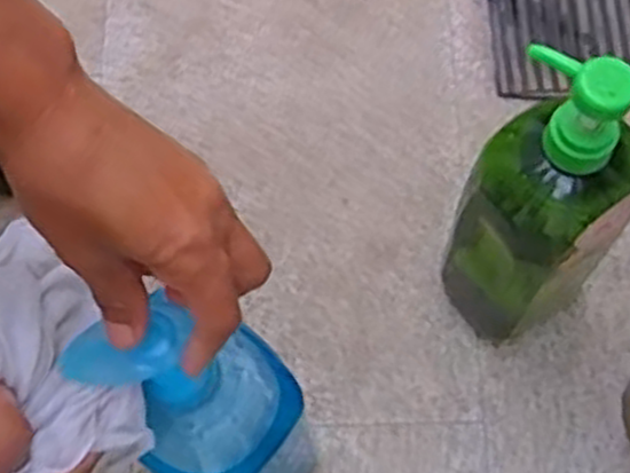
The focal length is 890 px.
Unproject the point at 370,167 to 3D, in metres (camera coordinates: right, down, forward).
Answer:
(0.044, -0.054, 0.709)

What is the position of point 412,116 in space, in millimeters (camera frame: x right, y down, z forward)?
(79, -97, 724)

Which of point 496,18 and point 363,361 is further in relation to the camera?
point 496,18

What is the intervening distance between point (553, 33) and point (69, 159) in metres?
0.548

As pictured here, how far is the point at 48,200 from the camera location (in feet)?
1.003

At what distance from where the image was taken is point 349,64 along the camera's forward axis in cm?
74.7

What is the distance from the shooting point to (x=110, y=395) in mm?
372

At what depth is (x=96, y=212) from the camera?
0.305m

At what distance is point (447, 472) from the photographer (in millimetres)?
622

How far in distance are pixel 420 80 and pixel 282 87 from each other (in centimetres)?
11.5

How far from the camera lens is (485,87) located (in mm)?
729

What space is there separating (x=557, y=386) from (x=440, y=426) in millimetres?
89

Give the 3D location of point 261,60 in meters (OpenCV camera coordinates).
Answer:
(-0.045, -0.148, 0.753)

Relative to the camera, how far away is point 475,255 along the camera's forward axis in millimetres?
572

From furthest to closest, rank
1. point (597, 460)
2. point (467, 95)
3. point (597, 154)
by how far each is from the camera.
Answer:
1. point (467, 95)
2. point (597, 460)
3. point (597, 154)

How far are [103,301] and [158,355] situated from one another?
0.134ft

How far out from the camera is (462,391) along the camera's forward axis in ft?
2.111

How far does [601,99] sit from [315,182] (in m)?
0.325

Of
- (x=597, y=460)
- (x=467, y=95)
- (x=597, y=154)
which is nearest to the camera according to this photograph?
(x=597, y=154)

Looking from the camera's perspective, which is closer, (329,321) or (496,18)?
(329,321)

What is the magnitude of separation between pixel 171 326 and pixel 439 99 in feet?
1.367

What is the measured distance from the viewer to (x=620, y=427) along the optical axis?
0.626m

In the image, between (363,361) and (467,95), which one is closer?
(363,361)
